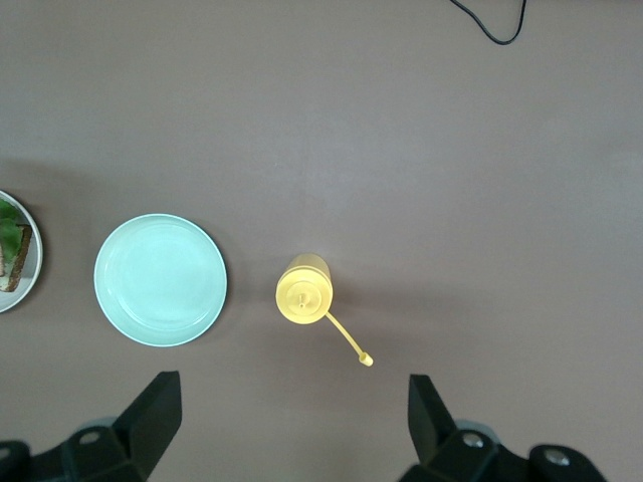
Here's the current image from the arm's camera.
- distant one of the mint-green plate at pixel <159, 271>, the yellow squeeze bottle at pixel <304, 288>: The mint-green plate.
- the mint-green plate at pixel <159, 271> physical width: 19.6 cm.
